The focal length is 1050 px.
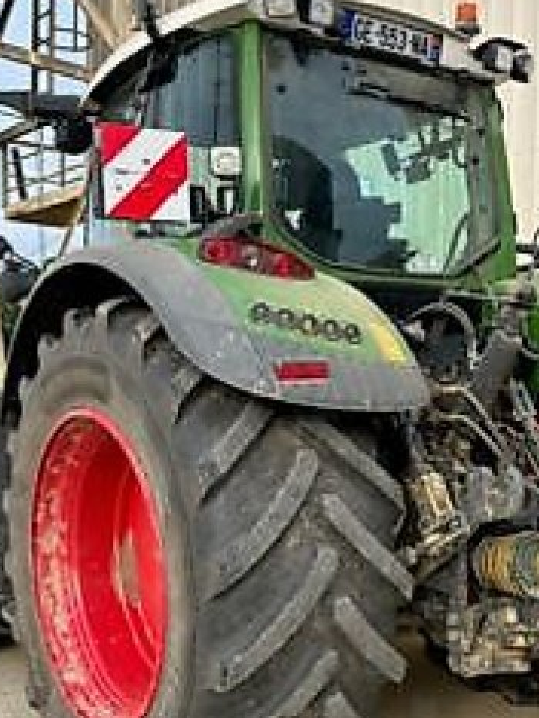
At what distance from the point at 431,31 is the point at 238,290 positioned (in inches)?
53.6

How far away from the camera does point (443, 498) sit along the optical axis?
8.21 ft

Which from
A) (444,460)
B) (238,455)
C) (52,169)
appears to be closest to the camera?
(238,455)

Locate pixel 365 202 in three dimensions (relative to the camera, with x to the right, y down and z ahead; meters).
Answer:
(0.28, -0.45, 3.08)

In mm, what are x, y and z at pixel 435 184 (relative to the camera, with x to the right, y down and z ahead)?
(523, -547, 3310)

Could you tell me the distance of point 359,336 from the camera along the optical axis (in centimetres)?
233

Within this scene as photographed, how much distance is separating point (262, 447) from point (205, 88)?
1.25 meters

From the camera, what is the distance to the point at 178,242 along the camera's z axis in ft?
8.62

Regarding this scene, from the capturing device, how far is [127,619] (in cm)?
306

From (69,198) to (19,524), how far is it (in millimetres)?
4034

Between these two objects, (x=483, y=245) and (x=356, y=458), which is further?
(x=483, y=245)

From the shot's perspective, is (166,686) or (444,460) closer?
(166,686)

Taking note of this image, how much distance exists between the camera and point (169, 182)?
114 inches

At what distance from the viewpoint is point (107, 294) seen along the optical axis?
281 cm

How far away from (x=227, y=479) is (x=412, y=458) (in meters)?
0.58

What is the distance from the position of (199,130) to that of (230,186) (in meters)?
0.24

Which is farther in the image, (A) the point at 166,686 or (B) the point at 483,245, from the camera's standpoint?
(B) the point at 483,245

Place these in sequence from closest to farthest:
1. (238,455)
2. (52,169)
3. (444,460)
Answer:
1. (238,455)
2. (444,460)
3. (52,169)

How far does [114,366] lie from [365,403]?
0.64m

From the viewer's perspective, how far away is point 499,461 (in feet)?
8.61

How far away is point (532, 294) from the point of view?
9.28 ft

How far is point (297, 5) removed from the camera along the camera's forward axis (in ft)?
9.02

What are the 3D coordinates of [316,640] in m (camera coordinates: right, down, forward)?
(0.10, 0.60, 2.19)
